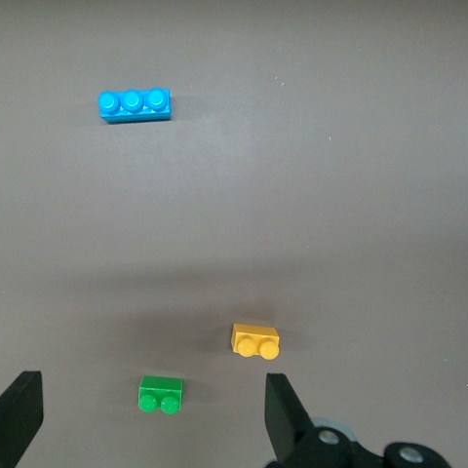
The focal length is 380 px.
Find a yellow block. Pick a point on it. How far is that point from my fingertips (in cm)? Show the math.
Where the fingertips would meet: pixel (155, 381), depth ≈ 16.4 cm
Yellow block: pixel (251, 340), depth ≈ 52.5 cm
Forward = object depth - fingertip depth = 52.5 - 16.4 = 36.1 cm
Right of the fingertips ≈ 11.0 cm
Down from the fingertips ≈ 8.0 cm
Distance = √(forward² + right² + down²) = √(36.1² + 11.0² + 8.0²) = 38.6 cm
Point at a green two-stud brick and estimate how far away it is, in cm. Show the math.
Location: (160, 392)
Opposite edges: (138, 393), (181, 396)
Size in pixels = √((181 - 138)² + (396 - 393)²) = 43 px
Physical size ≈ 6.3 cm
Distance = focal length × physical size / size in pixels = 380 × 6.3 / 43 = 55.7 cm
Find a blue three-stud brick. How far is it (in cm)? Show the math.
Location: (134, 104)
Opposite edges: (99, 107), (170, 103)
Size in pixels = √((170 - 99)² + (107 - 103)²) = 71 px
Physical size ≈ 9.1 cm
Distance = focal length × physical size / size in pixels = 380 × 9.1 / 71 = 48.7 cm
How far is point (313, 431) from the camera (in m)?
0.106
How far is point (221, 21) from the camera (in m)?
0.513
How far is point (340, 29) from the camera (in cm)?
51.1
